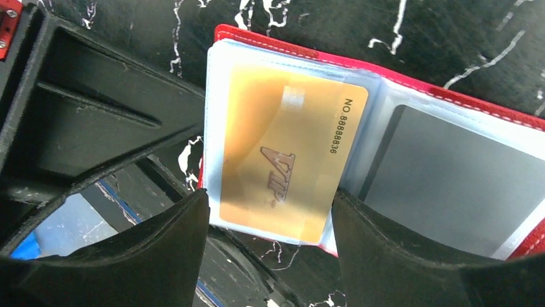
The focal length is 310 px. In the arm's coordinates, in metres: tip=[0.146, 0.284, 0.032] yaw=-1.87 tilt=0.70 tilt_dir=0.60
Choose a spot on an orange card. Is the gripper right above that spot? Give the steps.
Orange card: pixel (284, 158)
Where the gripper would land: (269, 193)
Gap right in the picture ~ 0.009 m
Gap up in the picture ~ 0.023 m
Picture right, in the arm's axes = (cos(yaw), sin(yaw)) = (cos(-1.87), sin(-1.87)) = (-0.295, -0.956)
Picture up, in the arm's axes = (-sin(yaw), cos(yaw)) = (0.956, -0.295)
Move = gap right * picture right + gap up * picture up = 0.009 * (-0.295, -0.956) + 0.023 * (0.956, -0.295) = (0.019, -0.015) m
Target = tip + move = (0.146, 0.284) + (0.019, -0.015) = (0.165, 0.269) m
Length of the move = sqrt(0.019**2 + (-0.015)**2) = 0.024 m
Lined up (within 0.02 m)? 0.024 >= 0.02, so no
